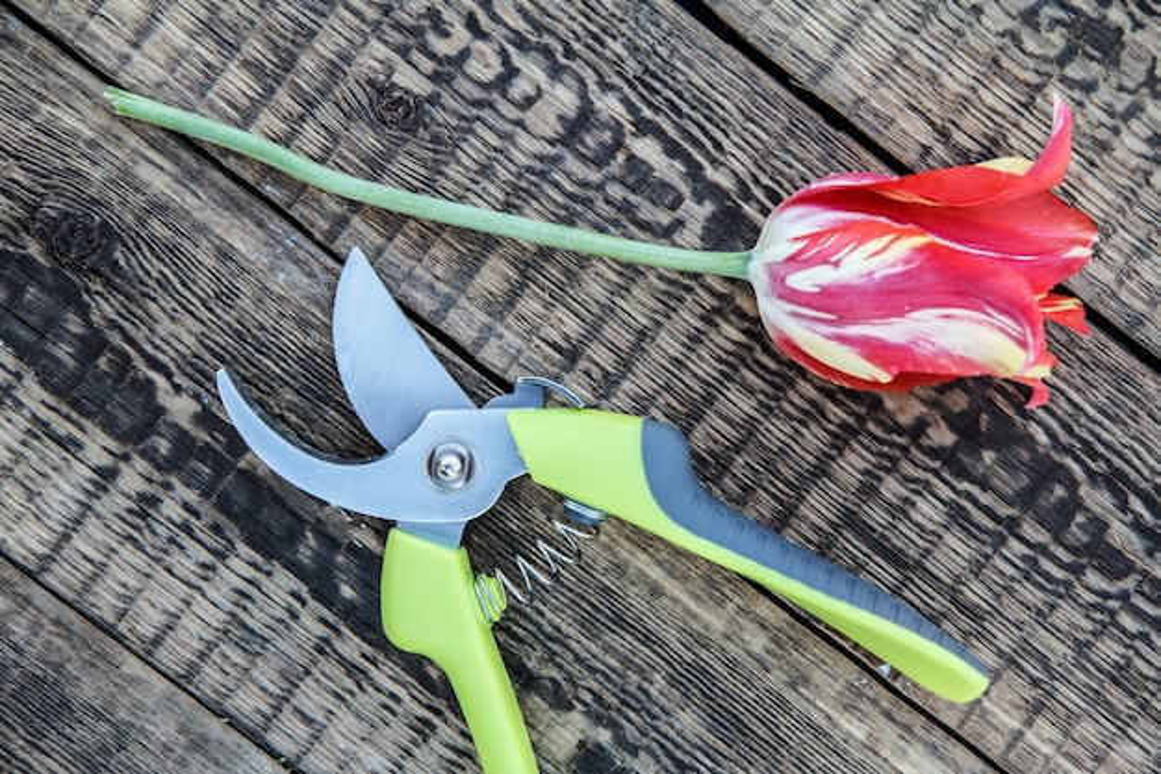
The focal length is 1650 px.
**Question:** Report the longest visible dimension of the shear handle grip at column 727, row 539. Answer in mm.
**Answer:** 126

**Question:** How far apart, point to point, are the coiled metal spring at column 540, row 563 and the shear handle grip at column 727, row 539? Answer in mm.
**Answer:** 59

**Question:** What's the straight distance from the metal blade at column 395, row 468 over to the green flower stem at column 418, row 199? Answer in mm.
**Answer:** 65

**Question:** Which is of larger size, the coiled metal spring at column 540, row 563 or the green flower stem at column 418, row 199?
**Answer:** green flower stem

